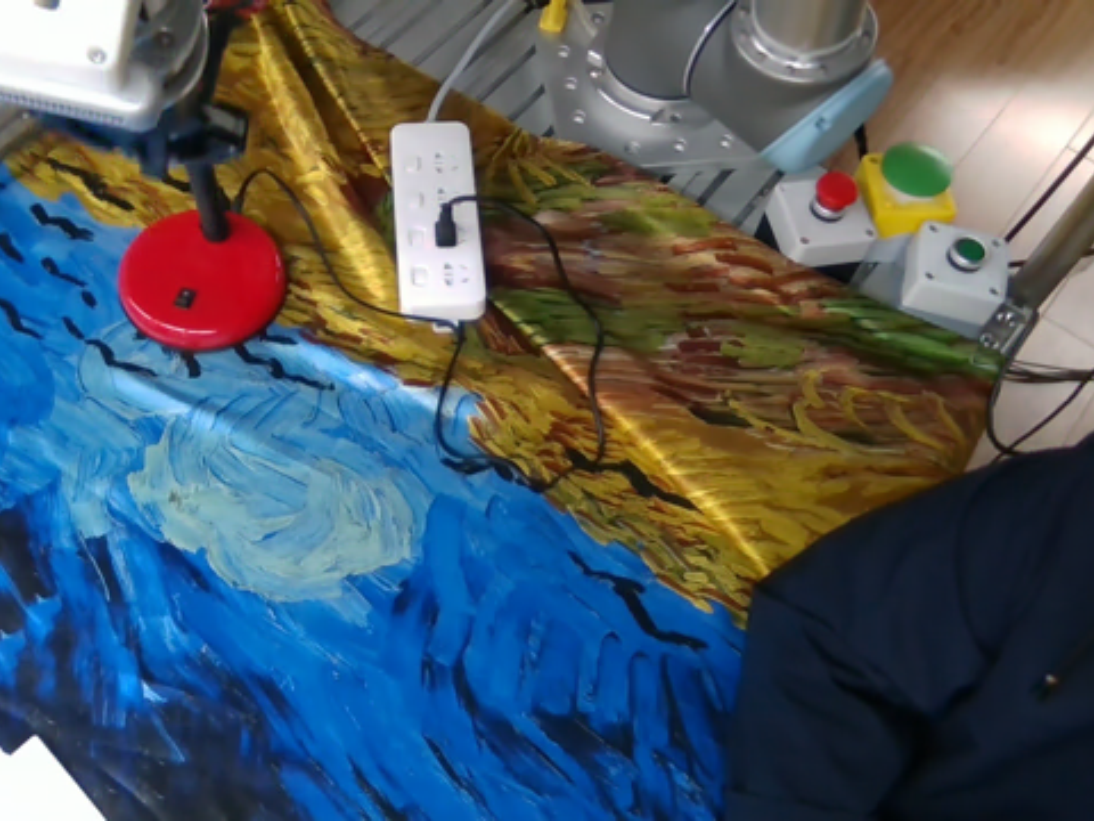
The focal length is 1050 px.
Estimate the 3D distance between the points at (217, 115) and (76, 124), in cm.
8.8
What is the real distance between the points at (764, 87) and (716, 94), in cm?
6.4
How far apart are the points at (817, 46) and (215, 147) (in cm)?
47.0
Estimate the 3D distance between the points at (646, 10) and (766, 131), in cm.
15.3
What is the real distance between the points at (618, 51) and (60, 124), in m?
0.554
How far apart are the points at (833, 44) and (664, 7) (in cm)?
16.6
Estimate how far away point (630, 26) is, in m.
0.945
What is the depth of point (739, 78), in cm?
86.9
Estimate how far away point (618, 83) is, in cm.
100.3
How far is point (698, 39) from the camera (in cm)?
89.9
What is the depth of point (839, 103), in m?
0.837
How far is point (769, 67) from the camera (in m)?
0.830
